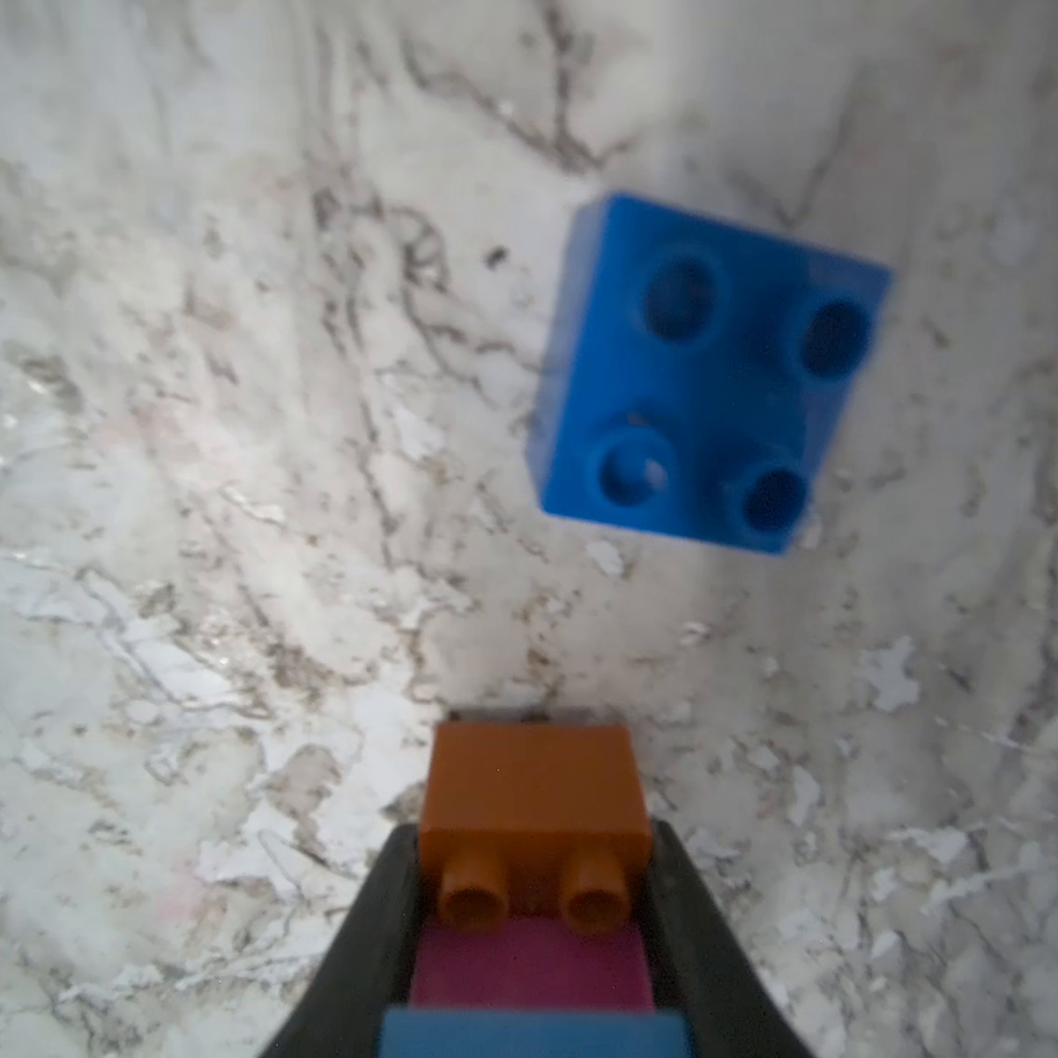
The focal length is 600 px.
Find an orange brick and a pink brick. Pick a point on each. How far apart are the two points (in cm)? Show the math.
Orange brick: pixel (532, 824), depth ≈ 7.8 cm
Pink brick: pixel (526, 967), depth ≈ 7.4 cm
Gap in the image plane ≈ 1.5 cm
Depth gap = 7.8 - 7.4 = 0.4 cm
Distance = sqrt(gap in the image plane^2 + depth gap^2) = sqrt(1.5^2 + 0.4^2) = 1.6 cm
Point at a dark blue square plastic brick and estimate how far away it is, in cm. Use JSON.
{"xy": [715, 324], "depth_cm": 5.6}
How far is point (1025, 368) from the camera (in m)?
0.09
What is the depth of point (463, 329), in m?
0.08
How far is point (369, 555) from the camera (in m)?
0.09
